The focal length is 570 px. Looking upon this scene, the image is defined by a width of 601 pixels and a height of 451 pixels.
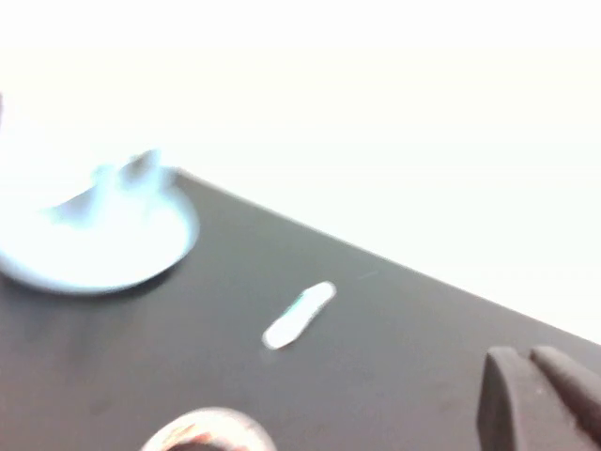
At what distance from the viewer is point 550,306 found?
0.722m

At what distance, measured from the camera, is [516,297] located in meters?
0.727

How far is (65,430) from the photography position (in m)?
0.407

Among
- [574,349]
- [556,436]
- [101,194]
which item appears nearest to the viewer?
[556,436]

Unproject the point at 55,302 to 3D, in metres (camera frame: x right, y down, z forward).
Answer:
(-0.207, 0.061, 0.501)

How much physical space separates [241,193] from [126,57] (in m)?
0.217

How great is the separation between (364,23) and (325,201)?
0.719 feet

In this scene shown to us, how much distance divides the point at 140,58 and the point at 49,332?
369mm

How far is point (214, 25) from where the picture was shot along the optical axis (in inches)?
25.72

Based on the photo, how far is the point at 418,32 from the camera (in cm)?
60.2

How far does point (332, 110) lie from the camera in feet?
2.185

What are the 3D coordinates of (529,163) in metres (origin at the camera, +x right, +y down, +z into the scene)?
(0.265, -0.078, 0.640)

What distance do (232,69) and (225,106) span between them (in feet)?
0.155

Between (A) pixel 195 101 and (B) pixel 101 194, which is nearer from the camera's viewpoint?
(B) pixel 101 194

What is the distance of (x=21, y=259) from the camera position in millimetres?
515

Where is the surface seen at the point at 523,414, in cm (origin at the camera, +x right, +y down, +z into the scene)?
(3.5, 2.8, 8.7)

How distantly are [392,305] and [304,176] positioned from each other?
19.6cm

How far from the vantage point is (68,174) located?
20.57 inches

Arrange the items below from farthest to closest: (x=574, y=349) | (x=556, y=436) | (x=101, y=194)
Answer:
(x=574, y=349) → (x=101, y=194) → (x=556, y=436)

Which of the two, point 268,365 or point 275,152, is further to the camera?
point 275,152

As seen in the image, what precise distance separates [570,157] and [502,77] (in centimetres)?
11.8

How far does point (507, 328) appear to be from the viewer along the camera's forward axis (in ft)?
2.258
